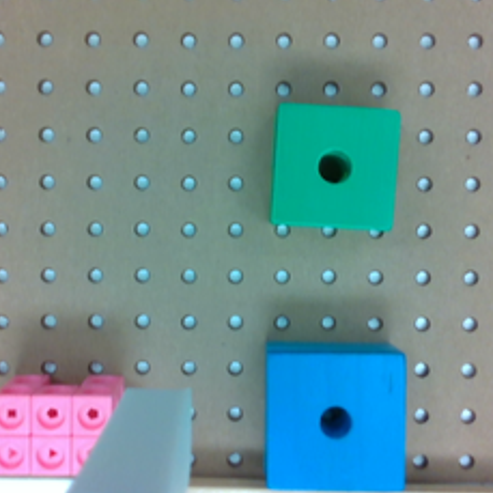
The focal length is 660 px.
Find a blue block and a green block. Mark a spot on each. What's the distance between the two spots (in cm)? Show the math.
Blue block: pixel (334, 425), depth ≈ 34.9 cm
Green block: pixel (334, 151), depth ≈ 32.7 cm
Difference across the image ≈ 14.1 cm
Depth difference = 34.9 − 32.7 = 2.2 cm
Distance = √(difference across the image² + depth difference²) = √(14.1² + 2.2²) = 14.3 cm
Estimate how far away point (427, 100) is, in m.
0.354
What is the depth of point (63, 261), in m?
0.357
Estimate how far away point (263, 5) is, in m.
0.352
